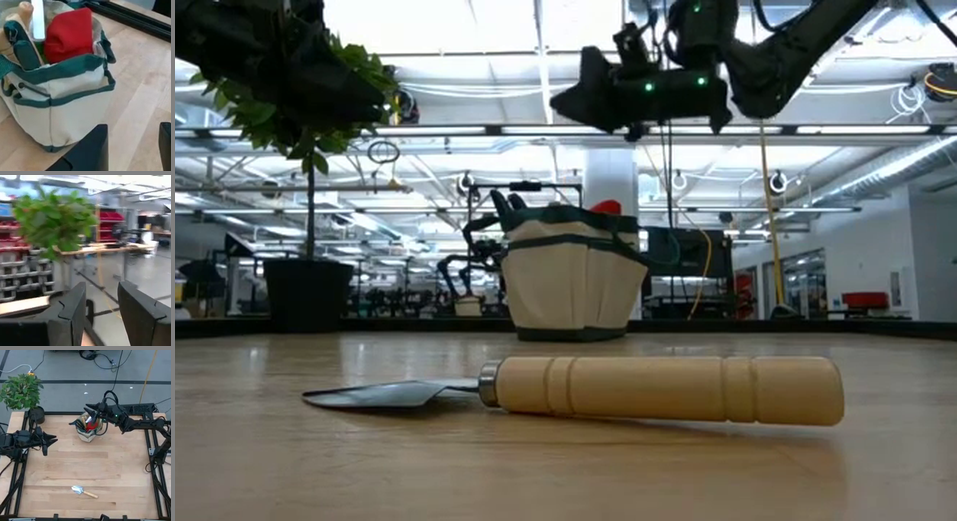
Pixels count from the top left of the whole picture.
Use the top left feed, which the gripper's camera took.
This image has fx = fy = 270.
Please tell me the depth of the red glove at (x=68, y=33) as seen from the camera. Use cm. 32.7 centimeters
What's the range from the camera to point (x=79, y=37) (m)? 0.331 meters
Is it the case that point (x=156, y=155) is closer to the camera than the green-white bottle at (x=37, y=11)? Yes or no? no
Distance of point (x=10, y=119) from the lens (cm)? 39.4 centimeters
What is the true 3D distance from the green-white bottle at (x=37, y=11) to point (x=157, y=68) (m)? 0.338 meters
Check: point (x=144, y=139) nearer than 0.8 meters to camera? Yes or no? yes
